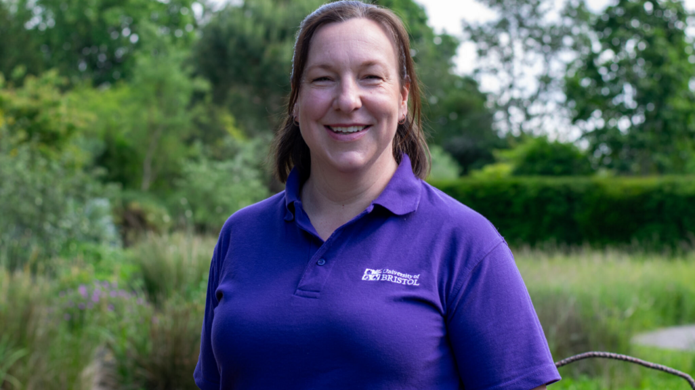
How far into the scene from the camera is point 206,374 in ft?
6.29

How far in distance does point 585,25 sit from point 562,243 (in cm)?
2082

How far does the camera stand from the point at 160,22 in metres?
37.3

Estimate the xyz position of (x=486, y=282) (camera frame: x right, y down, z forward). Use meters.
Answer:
(0.33, 0.21, 1.48)

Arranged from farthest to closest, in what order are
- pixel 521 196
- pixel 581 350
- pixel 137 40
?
1. pixel 137 40
2. pixel 521 196
3. pixel 581 350

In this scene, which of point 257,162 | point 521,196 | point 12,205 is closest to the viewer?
point 12,205

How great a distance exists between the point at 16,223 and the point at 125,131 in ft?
42.7

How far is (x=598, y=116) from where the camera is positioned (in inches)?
742

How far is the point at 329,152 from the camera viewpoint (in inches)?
68.1

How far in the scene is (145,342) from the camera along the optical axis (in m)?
4.52

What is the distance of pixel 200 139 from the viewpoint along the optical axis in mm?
23181

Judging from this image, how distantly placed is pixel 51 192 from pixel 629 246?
1114 cm

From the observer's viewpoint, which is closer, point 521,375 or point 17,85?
point 521,375

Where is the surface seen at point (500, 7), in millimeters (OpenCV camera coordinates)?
(7846, -9622, 31955)

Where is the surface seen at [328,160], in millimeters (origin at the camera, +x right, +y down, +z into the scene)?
(-52, -96, 1742)

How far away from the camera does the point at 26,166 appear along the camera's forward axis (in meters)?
9.90

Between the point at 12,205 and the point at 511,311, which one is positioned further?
the point at 12,205

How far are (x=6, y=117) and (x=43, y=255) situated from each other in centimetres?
597

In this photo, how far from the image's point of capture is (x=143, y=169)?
2181 cm

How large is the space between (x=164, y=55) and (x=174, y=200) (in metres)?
5.33

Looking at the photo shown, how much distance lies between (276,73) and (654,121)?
11881mm

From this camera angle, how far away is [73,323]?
5326 mm

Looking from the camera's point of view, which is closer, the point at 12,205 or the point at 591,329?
the point at 591,329
